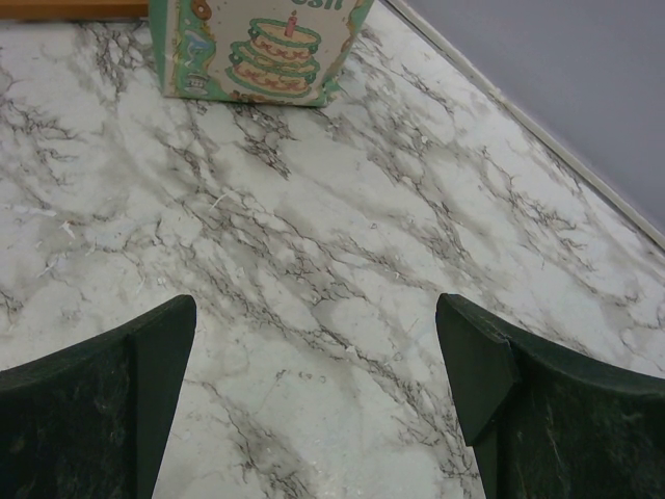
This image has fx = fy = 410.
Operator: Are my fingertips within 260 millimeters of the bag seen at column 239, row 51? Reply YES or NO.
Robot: NO.
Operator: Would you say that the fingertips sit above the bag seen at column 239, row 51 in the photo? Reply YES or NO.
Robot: NO.
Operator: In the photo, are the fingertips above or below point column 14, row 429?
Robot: Above.
